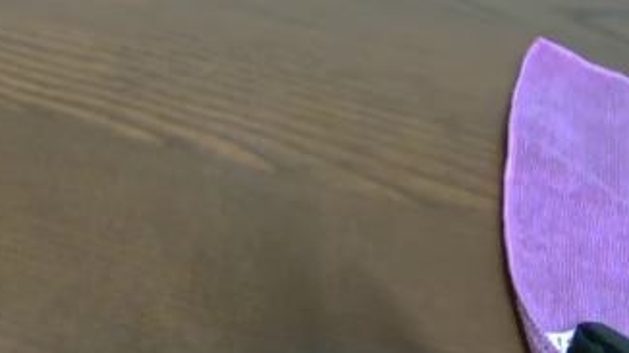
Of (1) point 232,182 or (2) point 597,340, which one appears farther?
(1) point 232,182

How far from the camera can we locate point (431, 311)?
28.5 cm

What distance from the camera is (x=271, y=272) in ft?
0.93

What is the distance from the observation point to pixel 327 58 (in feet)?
1.33

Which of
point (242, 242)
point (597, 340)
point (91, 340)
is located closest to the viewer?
point (597, 340)

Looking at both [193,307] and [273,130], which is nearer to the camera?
[193,307]

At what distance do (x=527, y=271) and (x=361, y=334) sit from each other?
0.09 m

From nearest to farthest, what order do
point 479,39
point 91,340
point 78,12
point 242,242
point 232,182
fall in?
1. point 91,340
2. point 242,242
3. point 232,182
4. point 78,12
5. point 479,39

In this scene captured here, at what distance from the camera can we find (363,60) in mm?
412

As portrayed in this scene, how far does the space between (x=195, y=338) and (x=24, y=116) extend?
0.517 ft

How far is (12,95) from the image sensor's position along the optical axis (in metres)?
0.33

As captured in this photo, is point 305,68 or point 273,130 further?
point 305,68

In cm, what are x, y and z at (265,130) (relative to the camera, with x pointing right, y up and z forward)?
(-2.8, 2.6, 34.7)

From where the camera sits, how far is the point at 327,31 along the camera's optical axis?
1.405 ft

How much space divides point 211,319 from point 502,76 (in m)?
0.27

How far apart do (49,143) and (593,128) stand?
32.3 cm

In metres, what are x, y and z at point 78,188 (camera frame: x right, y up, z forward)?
(-0.114, -0.006, 0.294)

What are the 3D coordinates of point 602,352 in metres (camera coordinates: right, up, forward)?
(0.039, -0.024, 0.089)

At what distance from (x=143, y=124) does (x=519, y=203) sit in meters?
0.21

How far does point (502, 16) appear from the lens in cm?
48.8

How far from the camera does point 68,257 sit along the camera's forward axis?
0.27 m

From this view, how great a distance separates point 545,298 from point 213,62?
22.5cm

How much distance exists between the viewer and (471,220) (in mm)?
329
